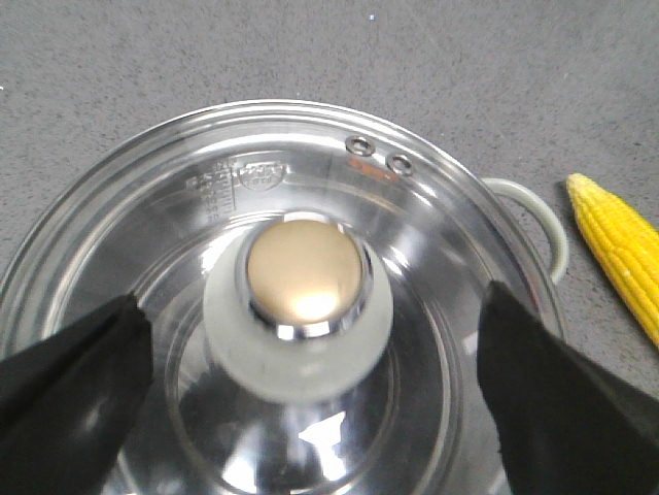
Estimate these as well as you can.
Query: Find the distance between the round gold-capped lid knob at pixel (302, 301) and the camera. Measure in cm. Roughly is fine.
Result: 16
Query: Between the surface at (139, 129) and the surface at (326, 312), which is further from where the shot was taken?
Result: surface at (139, 129)
Query: between the surface at (59, 18) and the surface at (95, 196) which is further from camera
Result: surface at (59, 18)
Query: How far is the surface at (42, 447) from where the picture was taken? Measure in cm. Roughly is fine.
Result: 7
Query: Less than 30 cm between the lens and the surface at (521, 72)? (yes/no)
Result: no
Query: depth of the surface at (570, 91)
Measure in cm. Roughly is fine.
Result: 50
Query: If I drew a straight line from the round gold-capped lid knob at pixel (302, 301) to the surface at (139, 129), how long would it be? Measure in cm. Roughly is fine.
Result: 32
